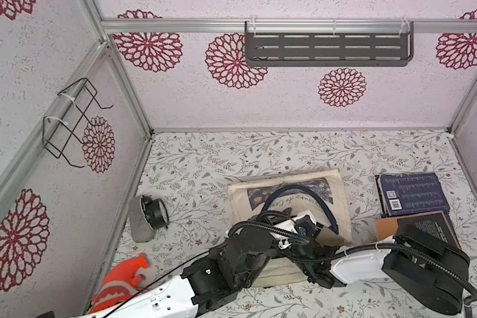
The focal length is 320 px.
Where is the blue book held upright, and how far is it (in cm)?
(398, 192), 99.6 cm
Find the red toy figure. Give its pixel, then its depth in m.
(120, 283), 0.795 m
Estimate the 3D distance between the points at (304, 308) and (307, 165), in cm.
47.3
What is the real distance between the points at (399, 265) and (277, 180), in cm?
49.3
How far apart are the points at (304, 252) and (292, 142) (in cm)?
56.5
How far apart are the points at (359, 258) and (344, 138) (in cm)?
66.8
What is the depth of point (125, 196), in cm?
110.8
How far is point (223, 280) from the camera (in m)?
0.558
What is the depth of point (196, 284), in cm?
53.1
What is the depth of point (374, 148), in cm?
118.2
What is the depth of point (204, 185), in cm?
107.4
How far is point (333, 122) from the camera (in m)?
1.265
